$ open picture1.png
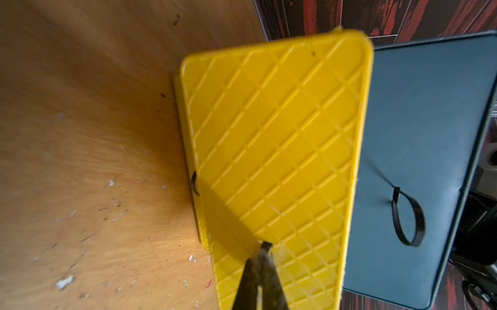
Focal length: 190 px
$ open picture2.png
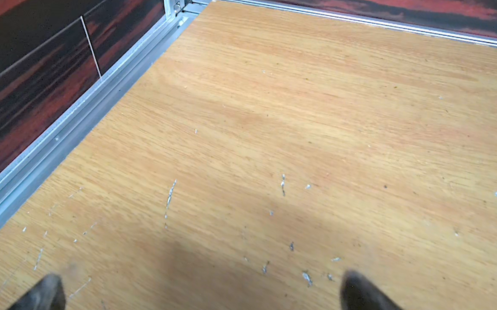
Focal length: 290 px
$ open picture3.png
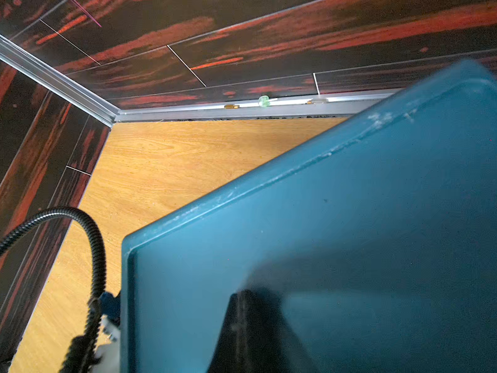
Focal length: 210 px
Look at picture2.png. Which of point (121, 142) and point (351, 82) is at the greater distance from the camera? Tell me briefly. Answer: Point (351, 82) is the more distant one.
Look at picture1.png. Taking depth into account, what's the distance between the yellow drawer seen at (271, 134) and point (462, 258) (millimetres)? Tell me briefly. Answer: I get 233 mm.
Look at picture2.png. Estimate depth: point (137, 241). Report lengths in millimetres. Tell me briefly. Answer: The camera is 198 mm from point (137, 241).
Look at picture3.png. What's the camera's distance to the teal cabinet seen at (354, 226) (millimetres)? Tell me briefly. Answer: It's 85 mm away.
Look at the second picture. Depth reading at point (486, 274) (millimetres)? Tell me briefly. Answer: I'd estimate 213 mm.
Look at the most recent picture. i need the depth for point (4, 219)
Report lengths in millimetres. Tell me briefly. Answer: Estimated at 501 mm.
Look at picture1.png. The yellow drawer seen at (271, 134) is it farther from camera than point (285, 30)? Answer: no
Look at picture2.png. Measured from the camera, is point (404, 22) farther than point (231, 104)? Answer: yes
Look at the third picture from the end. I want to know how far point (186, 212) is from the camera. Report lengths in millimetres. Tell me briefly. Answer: It's roughly 211 mm from the lens.
